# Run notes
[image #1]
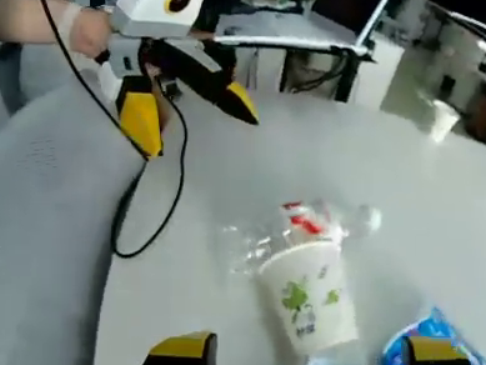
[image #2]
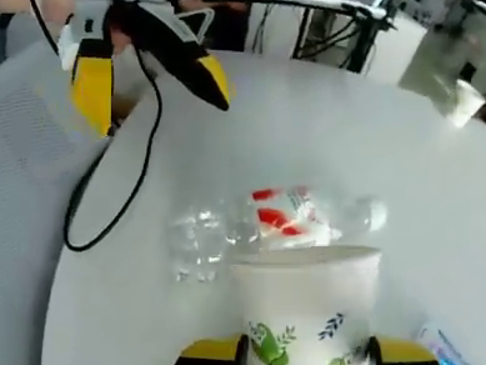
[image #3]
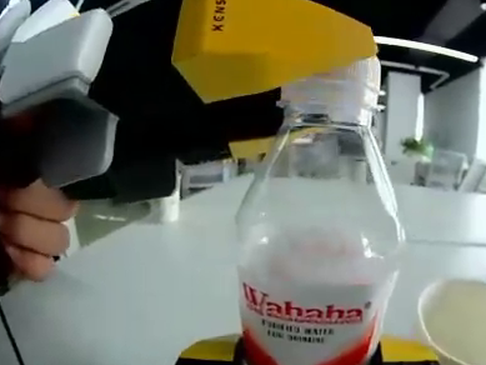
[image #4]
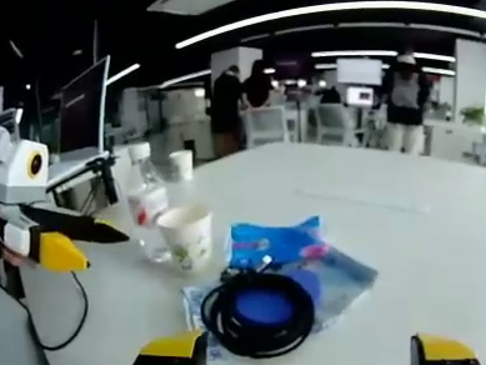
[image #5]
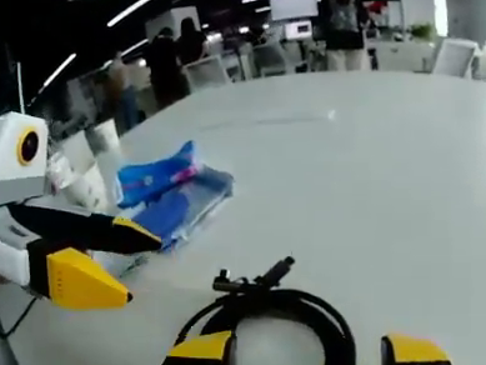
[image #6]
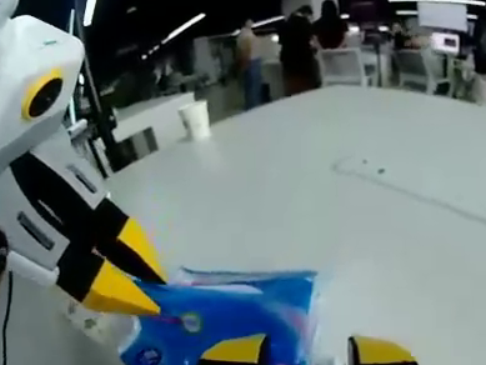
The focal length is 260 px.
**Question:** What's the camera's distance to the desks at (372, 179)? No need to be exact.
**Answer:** roughly 29 cm

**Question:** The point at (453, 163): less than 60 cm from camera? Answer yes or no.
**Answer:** yes

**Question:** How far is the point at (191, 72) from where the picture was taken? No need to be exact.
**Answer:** roughly 428 cm

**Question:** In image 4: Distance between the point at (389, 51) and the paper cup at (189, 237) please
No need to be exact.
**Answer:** roughly 529 cm

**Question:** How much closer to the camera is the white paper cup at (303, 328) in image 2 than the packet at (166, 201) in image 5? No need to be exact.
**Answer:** 25 cm

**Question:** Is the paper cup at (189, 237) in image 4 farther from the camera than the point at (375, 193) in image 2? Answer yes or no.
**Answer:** yes

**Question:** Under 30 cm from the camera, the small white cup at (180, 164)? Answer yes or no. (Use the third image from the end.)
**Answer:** no

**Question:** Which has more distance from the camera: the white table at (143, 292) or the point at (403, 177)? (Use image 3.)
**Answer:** the point at (403, 177)

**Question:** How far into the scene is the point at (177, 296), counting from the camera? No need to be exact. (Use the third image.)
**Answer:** roughly 24 cm

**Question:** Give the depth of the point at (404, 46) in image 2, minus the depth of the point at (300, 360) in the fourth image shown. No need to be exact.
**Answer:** 120 cm

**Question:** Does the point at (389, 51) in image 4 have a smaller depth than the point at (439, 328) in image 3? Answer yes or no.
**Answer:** no

